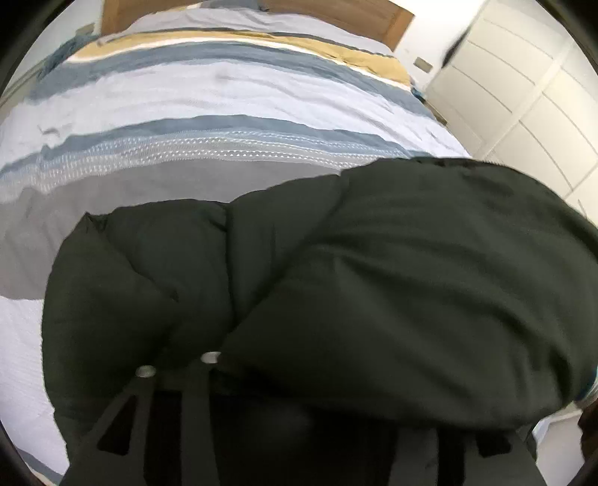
1. Which of the spot at pixel (424, 126) and the spot at pixel (338, 126) is the camera farther from?
spot at pixel (424, 126)
2. Please determine how far apart the spot at pixel (409, 87) and the spot at pixel (319, 161) are. (Unit: centimeters) Roughly is fine.
104
3. How far is the spot at pixel (319, 161) from where the picture was taken in centimeters? Roughly is fine.
29
4. What's the camera's distance to the spot at pixel (158, 83) in centimeters? Roughly is fine.
29
5. I want to know how far the spot at pixel (256, 123) is from the camera. (Unit: centimeters) Roughly is fine.
29
